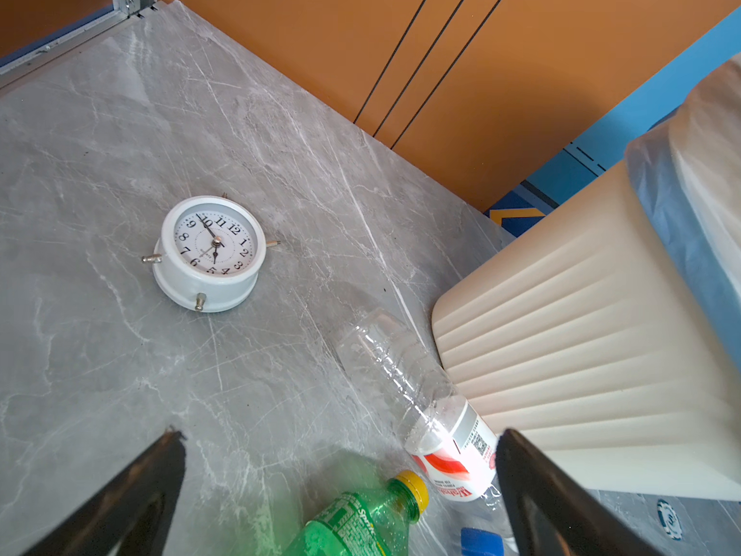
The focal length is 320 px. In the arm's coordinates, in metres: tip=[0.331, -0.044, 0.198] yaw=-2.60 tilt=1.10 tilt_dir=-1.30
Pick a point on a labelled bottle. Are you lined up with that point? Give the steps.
Labelled bottle: pixel (397, 375)
Going straight down, the gripper lands at: (217, 475)
Gap right in the picture ≈ 0.124 m
Gap up in the picture ≈ 0.066 m
Picture right, in the arm's axes = (cos(yaw), sin(yaw)) = (cos(-2.60), sin(-2.60)) = (-0.857, -0.516)
Picture up, in the arm's axes = (-sin(yaw), cos(yaw)) = (0.516, -0.857)
Move = gap right · picture right + gap up · picture up = 0.124 · (-0.857, -0.516) + 0.066 · (0.516, -0.857) = (-0.072, -0.121) m
Goal = tip + move = (0.331, -0.044) + (-0.072, -0.121) = (0.259, -0.165) m
Distance to move = √((-0.072)² + (-0.121)²) = 0.141 m
Lined up (within 0.02 m)? 0.141 ≥ 0.02, so no
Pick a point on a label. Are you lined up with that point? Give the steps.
Label: pixel (457, 467)
Going straight down, the gripper lands at: (217, 475)
Gap right in the picture ≈ 0.176 m
Gap up in the picture ≈ 0.003 m
Picture right, in the arm's axes = (cos(yaw), sin(yaw)) = (cos(-2.60), sin(-2.60)) = (-0.857, -0.516)
Picture up, in the arm's axes = (-sin(yaw), cos(yaw)) = (0.516, -0.857)
Move = gap right · picture right + gap up · picture up = 0.176 · (-0.857, -0.516) + 0.003 · (0.516, -0.857) = (-0.149, -0.093) m
Goal = tip + move = (0.331, -0.044) + (-0.149, -0.093) = (0.182, -0.137) m
Distance to move = √((-0.149)² + (-0.093)²) = 0.176 m
Lined up (within 0.02 m)? 0.176 ≥ 0.02, so no
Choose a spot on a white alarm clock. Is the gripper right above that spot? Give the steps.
White alarm clock: pixel (210, 250)
Going straight down, the gripper lands at: (217, 475)
Gap right in the picture ≈ -0.039 m
Gap up in the picture ≈ 0.146 m
Picture right, in the arm's axes = (cos(yaw), sin(yaw)) = (cos(-2.60), sin(-2.60)) = (-0.857, -0.516)
Picture up, in the arm's axes = (-sin(yaw), cos(yaw)) = (0.516, -0.857)
Move = gap right · picture right + gap up · picture up = -0.039 · (-0.857, -0.516) + 0.146 · (0.516, -0.857) = (0.109, -0.105) m
Goal = tip + move = (0.331, -0.044) + (0.109, -0.105) = (0.440, -0.149) m
Distance to move = √(0.109² + (-0.105)²) = 0.151 m
Lined up (within 0.02 m)? 0.151 ≥ 0.02, so no
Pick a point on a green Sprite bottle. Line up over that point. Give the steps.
Green Sprite bottle: pixel (361, 528)
Going straight down, the gripper lands at: (217, 475)
Gap right in the picture ≈ 0.087 m
Gap up in the picture ≈ -0.029 m
Picture right, in the arm's axes = (cos(yaw), sin(yaw)) = (cos(-2.60), sin(-2.60)) = (-0.857, -0.516)
Picture up, in the arm's axes = (-sin(yaw), cos(yaw)) = (0.516, -0.857)
Move = gap right · picture right + gap up · picture up = 0.087 · (-0.857, -0.516) + (-0.029) · (0.516, -0.857) = (-0.090, -0.020) m
Goal = tip + move = (0.331, -0.044) + (-0.090, -0.020) = (0.241, -0.064) m
Distance to move = √((-0.090)² + (-0.020)²) = 0.092 m
Lined up before moving (within 0.02 m)? 0.092 ≥ 0.02, so no
